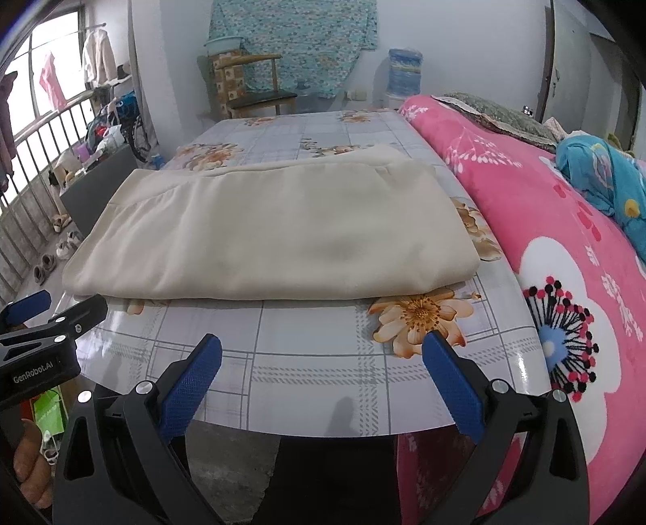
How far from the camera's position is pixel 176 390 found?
0.066m

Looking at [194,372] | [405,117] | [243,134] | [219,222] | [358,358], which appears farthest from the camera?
[405,117]

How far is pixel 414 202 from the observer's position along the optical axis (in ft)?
0.813

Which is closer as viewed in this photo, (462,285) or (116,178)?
(462,285)

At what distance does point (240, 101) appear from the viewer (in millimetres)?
1262

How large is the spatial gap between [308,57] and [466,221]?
1969 mm

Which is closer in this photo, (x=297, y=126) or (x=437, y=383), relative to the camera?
(x=437, y=383)

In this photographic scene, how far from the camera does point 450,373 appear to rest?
78 mm

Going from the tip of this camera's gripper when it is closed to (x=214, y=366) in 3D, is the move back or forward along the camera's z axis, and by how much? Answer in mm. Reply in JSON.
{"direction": "back", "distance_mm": 29}

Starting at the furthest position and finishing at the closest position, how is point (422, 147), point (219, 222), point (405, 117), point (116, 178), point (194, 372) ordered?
point (116, 178) → point (405, 117) → point (422, 147) → point (219, 222) → point (194, 372)

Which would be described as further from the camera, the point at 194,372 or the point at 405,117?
the point at 405,117

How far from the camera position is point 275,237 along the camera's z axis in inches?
8.61

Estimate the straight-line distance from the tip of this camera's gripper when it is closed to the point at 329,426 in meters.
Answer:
0.071

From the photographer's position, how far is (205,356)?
0.091 meters

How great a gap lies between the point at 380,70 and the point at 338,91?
38.6cm

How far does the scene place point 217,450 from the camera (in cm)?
52.5

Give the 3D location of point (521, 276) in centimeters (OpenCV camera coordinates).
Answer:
(21.8, 0.9, 20.3)

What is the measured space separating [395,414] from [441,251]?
0.456ft

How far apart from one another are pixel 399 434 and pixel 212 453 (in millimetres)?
672

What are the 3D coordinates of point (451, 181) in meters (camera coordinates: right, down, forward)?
(0.197, -0.129, 0.319)

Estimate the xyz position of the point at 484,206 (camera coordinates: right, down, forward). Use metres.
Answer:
(0.230, -0.086, 0.285)

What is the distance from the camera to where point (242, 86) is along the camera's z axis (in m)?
1.504

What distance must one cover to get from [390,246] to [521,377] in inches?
6.34

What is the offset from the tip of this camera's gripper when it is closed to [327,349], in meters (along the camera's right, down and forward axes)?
(0.005, 0.026, 0.052)

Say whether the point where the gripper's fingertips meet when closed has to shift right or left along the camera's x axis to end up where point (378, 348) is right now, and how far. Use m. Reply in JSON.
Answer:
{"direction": "right", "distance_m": 0.043}

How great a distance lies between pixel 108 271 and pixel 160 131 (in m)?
1.802

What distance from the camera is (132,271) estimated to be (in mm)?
209
